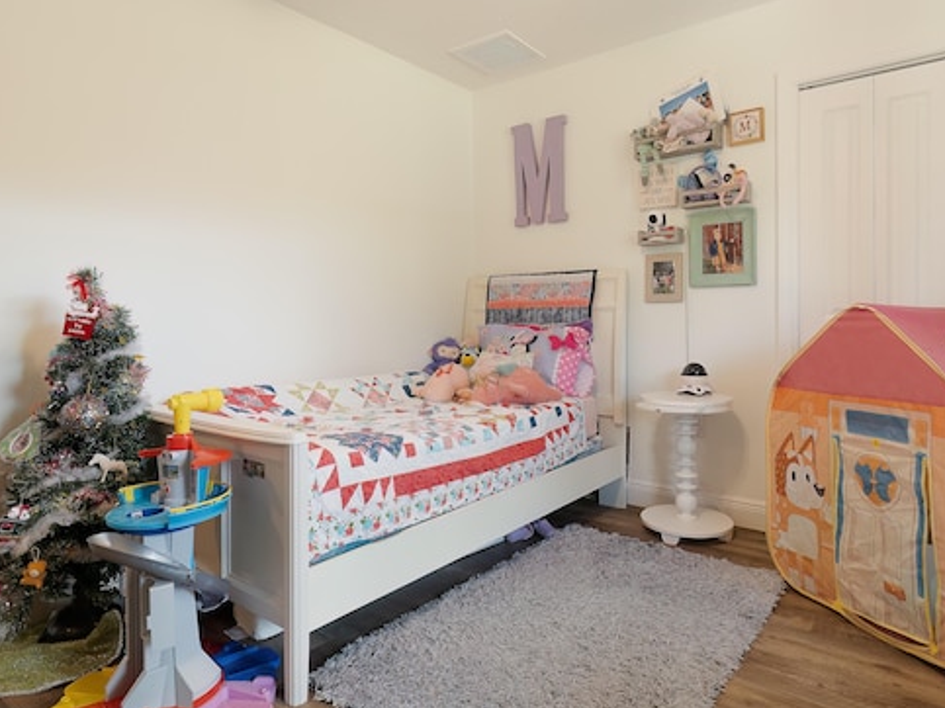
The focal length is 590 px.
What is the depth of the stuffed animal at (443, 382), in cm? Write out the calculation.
Edges: (419, 387), (469, 386)
Real span ≈ 26.4 cm
Apparent span = √((469 − 419)² + (387 − 386)²) = 50 px
Depth = focal length × real span / apparent span = 590 × 26.4 / 50 = 311.5 cm
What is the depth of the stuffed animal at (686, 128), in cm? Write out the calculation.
Edges: (662, 122), (716, 122)
Real span ≈ 27.2 cm
Apparent span = 716 − 662 = 54 px
Depth = focal length × real span / apparent span = 590 × 27.2 / 54 = 297.2 cm
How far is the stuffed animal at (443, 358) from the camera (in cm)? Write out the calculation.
Edges: (425, 367), (462, 351)
Real span ≈ 23.5 cm
Apparent span = √((462 − 425)² + (367 − 351)²) = 40 px
Depth = focal length × real span / apparent span = 590 × 23.5 / 40 = 346.6 cm
